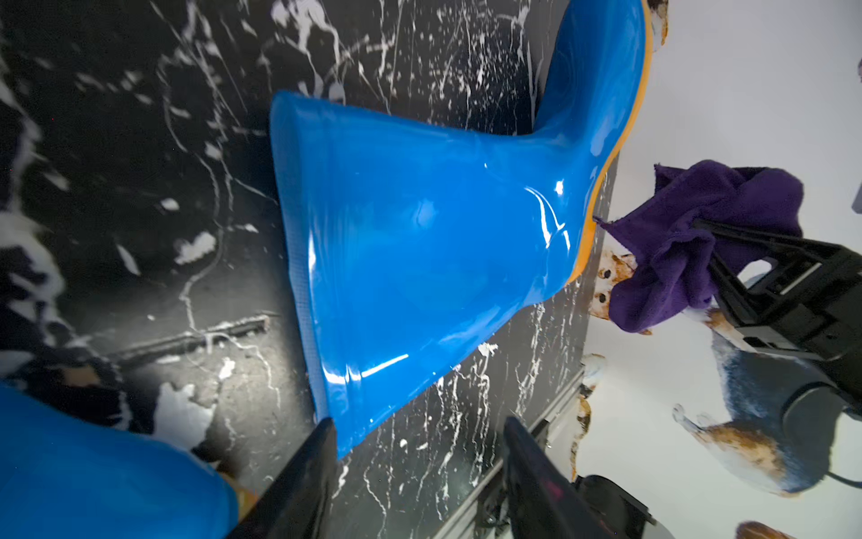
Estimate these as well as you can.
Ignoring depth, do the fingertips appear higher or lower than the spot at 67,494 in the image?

In the image, the fingertips appear higher than the spot at 67,494.

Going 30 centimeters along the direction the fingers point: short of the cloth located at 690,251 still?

No.

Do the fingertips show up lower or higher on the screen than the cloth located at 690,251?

The fingertips are lower in the image.

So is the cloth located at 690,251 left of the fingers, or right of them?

It's right for the cloth located at 690,251.

